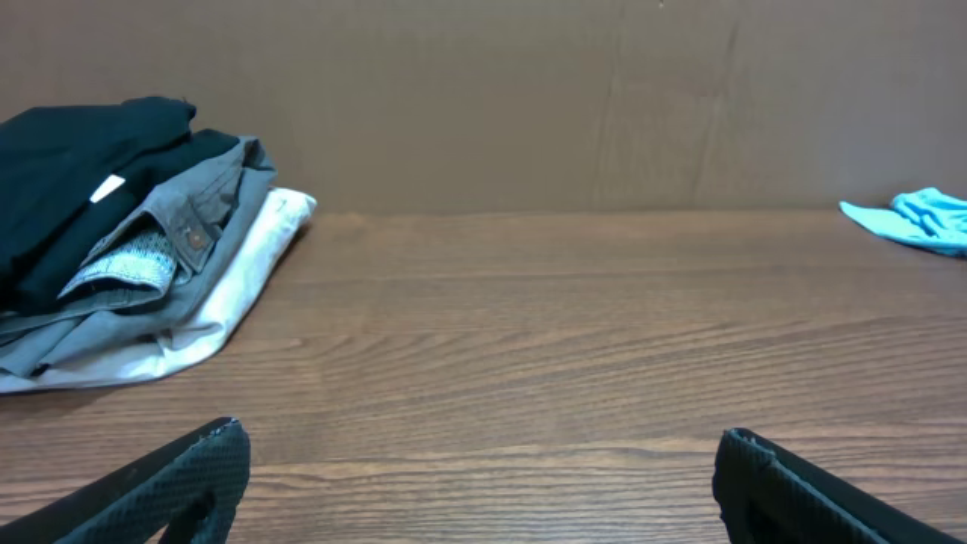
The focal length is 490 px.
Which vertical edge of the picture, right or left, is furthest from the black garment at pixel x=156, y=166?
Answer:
right
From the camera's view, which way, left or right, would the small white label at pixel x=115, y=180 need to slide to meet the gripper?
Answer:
right
